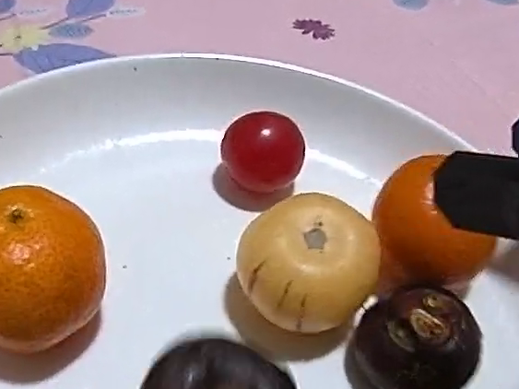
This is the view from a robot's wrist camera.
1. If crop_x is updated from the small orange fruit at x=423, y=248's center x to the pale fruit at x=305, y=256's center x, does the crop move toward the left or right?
Left.
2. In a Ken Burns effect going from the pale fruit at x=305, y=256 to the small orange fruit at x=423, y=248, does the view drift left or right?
Right.
